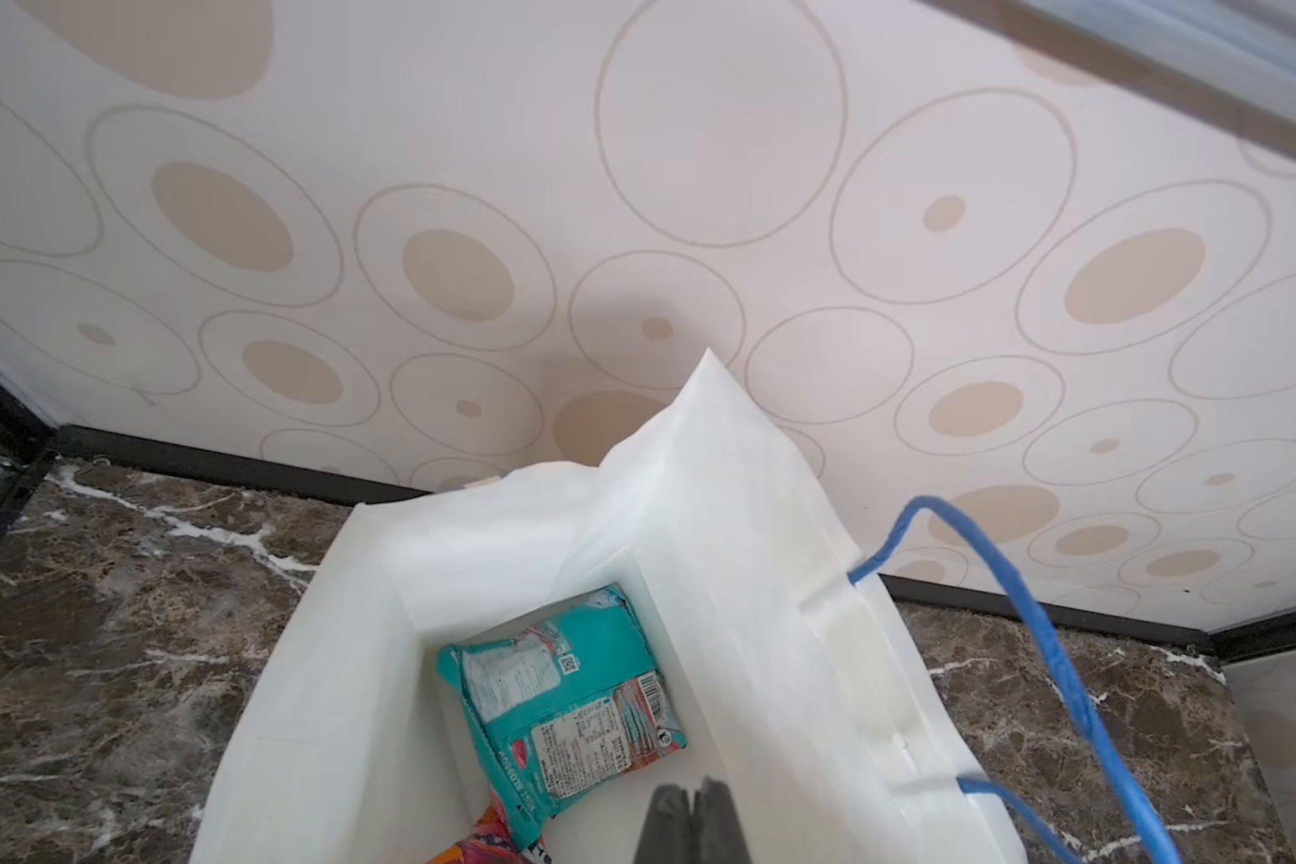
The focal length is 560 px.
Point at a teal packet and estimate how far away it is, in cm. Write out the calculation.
Pixel: (564, 692)
Endpoints: (476, 751), (658, 669)
Span in the image = √((658 - 476)² + (751 - 669)²) = 200 px
Actual span ≈ 12.9 cm
Distance from the camera = focal length × actual span / span in the image = 560 × 12.9 / 200 = 36.1 cm
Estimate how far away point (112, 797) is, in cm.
32.9
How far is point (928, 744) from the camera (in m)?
0.197
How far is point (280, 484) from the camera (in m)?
0.440
